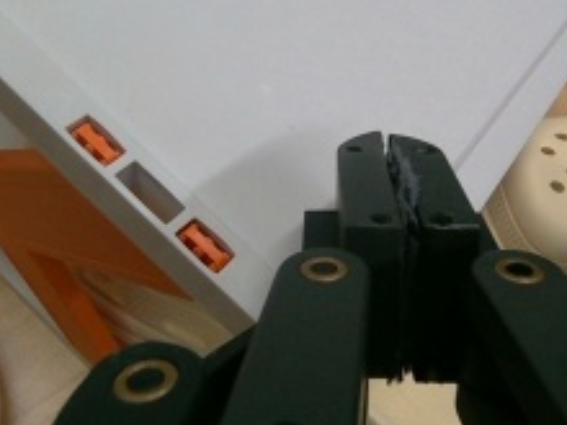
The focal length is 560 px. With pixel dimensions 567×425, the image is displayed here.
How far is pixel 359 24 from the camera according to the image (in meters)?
0.135

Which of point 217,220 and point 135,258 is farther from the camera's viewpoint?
point 135,258

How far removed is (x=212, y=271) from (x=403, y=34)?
3.19 inches

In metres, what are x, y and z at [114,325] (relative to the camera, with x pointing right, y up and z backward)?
(-0.062, -0.042, -0.218)

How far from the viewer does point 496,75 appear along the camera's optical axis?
0.141 m

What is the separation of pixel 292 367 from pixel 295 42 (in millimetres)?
88

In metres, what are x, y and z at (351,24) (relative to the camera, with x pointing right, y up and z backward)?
(0.017, 0.046, -0.134)

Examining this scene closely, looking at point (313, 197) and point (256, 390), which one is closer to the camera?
point (256, 390)

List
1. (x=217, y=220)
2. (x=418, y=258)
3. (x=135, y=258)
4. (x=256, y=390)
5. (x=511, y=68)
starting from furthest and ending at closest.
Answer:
(x=511, y=68), (x=135, y=258), (x=217, y=220), (x=418, y=258), (x=256, y=390)

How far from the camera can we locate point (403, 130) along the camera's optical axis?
125 millimetres

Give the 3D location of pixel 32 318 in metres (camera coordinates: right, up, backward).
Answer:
(-0.105, -0.044, -0.248)

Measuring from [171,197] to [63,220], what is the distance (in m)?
0.048

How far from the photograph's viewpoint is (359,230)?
0.077 meters

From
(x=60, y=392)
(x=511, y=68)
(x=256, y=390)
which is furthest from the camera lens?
(x=60, y=392)

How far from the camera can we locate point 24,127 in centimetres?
10.5

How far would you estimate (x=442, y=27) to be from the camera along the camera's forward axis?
14.3 cm

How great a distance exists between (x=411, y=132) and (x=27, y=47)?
0.079 metres

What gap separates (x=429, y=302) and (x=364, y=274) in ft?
0.048

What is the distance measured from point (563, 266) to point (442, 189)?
9.27 inches

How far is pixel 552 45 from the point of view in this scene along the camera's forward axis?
0.152 m

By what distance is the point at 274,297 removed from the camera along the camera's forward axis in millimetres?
68

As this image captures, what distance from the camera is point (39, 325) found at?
0.248 m

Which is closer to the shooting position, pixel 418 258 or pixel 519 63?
pixel 418 258
